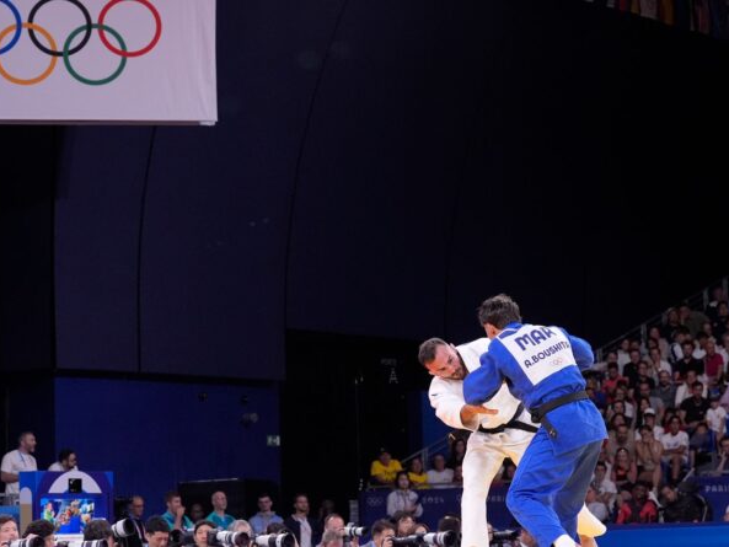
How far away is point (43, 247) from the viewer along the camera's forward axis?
23.4 m

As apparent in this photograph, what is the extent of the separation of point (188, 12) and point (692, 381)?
10171 mm

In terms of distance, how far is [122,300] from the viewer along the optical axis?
2436 centimetres

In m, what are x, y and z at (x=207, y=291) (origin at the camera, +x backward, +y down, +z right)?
(-25.45, 0.29, -2.51)

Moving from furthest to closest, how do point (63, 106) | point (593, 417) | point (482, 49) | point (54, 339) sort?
1. point (482, 49)
2. point (54, 339)
3. point (63, 106)
4. point (593, 417)

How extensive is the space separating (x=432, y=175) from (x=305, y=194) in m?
2.89

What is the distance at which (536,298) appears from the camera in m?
30.7

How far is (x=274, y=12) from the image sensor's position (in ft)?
80.8

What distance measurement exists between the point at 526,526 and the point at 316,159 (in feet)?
52.8

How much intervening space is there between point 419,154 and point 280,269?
3465mm

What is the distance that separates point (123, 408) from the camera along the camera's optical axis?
24.6 metres

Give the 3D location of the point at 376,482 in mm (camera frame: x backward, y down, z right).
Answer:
(-26250, 3443, 202)

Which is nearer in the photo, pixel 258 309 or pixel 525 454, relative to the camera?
pixel 525 454

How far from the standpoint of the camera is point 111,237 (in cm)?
2408

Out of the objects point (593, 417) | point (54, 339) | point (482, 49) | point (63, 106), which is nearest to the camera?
point (593, 417)

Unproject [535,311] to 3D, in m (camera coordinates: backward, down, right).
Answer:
(-30.70, 0.73, 3.29)

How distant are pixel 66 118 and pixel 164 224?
5134 mm

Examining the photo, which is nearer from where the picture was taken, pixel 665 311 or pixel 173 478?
pixel 173 478

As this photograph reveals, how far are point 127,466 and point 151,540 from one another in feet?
34.8

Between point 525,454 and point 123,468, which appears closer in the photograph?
point 525,454

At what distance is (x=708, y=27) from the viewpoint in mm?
30747

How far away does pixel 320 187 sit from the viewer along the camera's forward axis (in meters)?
26.6

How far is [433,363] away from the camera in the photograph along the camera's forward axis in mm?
11726
